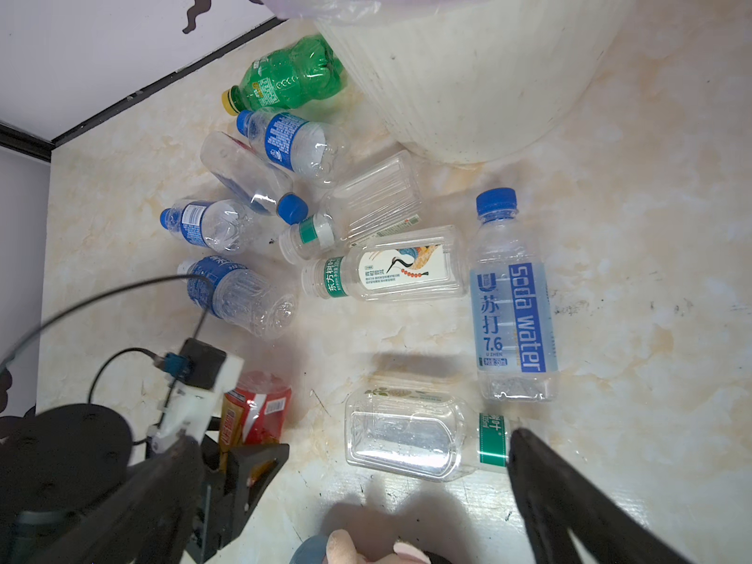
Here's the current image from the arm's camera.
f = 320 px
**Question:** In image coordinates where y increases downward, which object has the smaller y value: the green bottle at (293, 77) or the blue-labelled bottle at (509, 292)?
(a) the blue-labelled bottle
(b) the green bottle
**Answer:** b

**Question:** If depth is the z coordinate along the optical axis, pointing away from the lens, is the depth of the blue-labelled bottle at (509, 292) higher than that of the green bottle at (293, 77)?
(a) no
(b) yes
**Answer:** a

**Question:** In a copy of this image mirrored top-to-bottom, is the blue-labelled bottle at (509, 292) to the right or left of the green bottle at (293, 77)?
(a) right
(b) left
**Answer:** a

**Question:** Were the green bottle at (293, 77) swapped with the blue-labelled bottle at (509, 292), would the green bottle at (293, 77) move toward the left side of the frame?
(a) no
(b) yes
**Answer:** a

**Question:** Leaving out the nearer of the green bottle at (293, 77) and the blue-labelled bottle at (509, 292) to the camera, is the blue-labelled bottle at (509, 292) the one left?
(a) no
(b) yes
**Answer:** a

